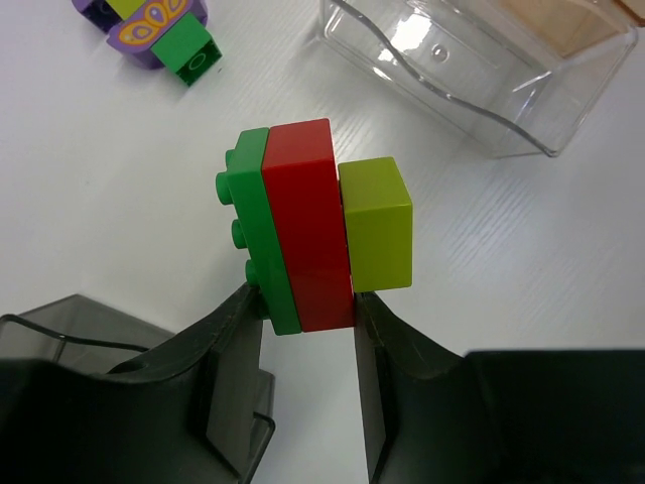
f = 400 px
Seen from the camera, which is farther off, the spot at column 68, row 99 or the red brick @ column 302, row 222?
The spot at column 68, row 99

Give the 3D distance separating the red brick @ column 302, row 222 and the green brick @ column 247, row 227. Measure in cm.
About 1.6 centimeters

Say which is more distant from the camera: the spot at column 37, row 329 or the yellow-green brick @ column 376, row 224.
The spot at column 37, row 329

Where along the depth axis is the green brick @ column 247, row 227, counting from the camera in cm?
About 11.2 centimeters

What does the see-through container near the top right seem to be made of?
It seems to be made of clear plastic.

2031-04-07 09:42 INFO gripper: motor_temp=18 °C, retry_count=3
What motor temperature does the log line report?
The log line reports a motor temperature of 18 °C.

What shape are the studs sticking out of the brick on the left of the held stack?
Short round cylinders

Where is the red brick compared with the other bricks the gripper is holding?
The red brick is between a green brick and a yellow-green one.

